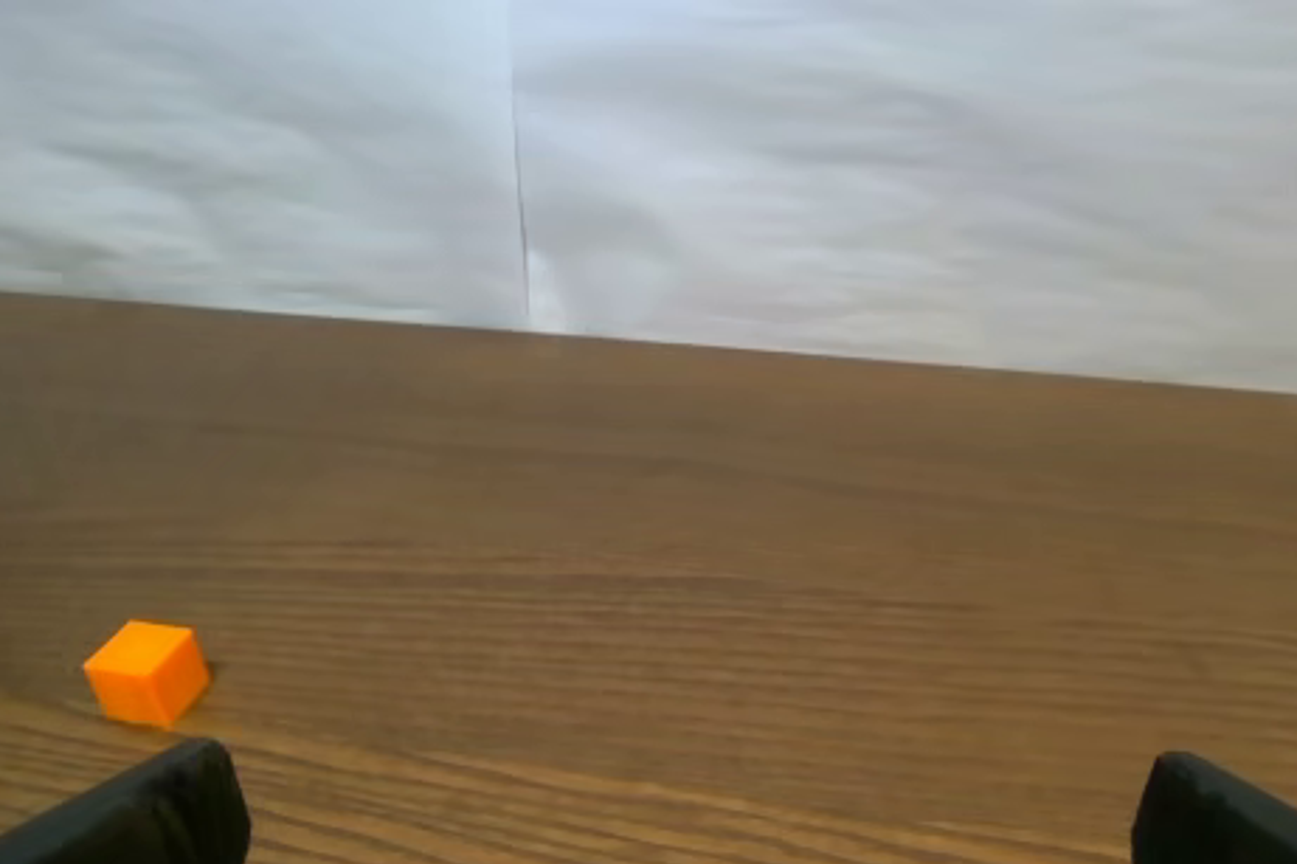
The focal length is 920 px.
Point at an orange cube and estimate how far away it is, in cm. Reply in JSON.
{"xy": [144, 671], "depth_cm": 33.0}
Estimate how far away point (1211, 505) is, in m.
0.483
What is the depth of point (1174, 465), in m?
0.517
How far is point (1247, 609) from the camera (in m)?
0.410
